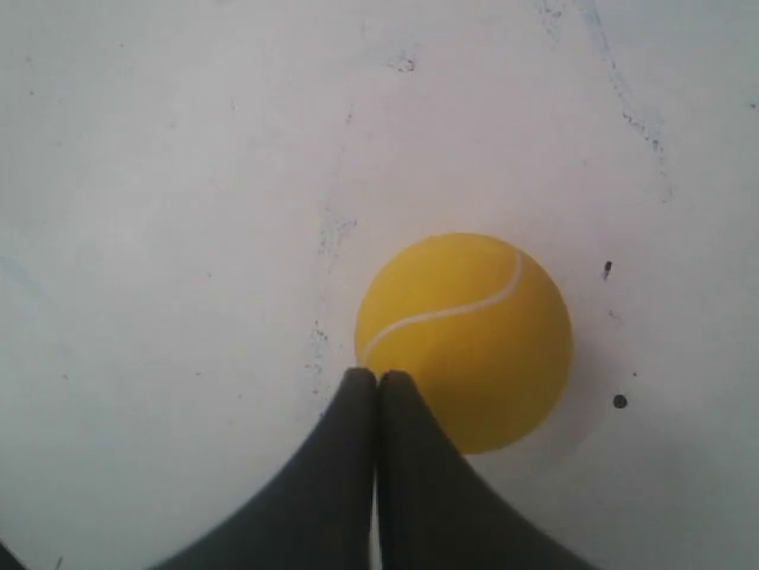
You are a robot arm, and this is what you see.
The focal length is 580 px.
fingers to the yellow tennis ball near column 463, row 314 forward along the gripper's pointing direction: 2.7cm
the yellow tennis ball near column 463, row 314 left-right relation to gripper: right
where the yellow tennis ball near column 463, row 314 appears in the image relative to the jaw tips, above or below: above
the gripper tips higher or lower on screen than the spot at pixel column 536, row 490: higher
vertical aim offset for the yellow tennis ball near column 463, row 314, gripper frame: up 1.0cm
